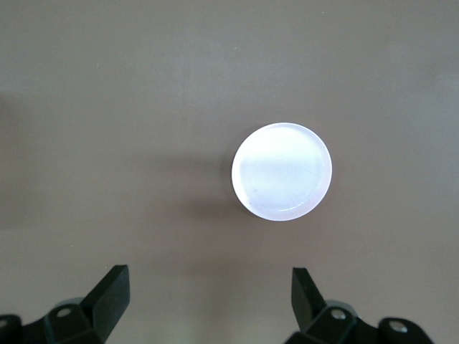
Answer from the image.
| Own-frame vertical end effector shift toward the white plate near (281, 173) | up |
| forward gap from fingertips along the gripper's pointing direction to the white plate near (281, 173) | 360 millimetres |
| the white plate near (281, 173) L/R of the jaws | right |
